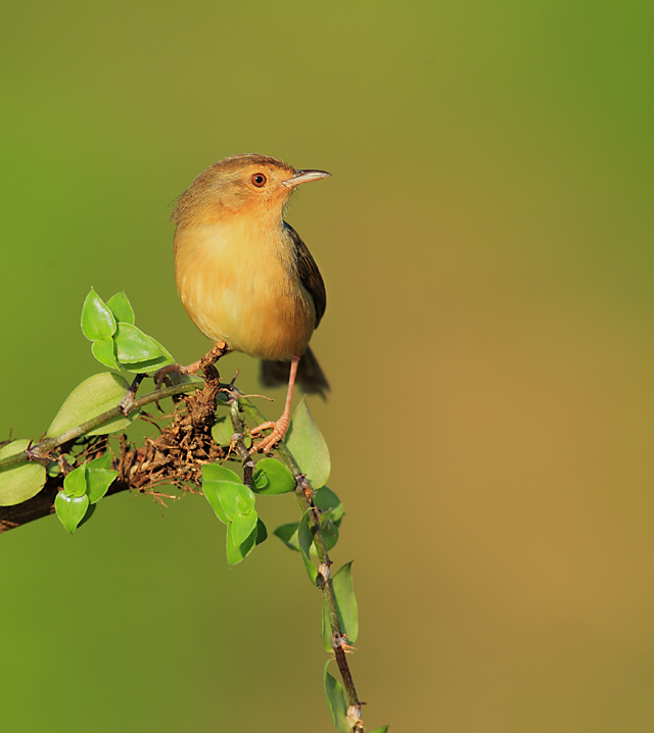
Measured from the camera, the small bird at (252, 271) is 21.0cm away.
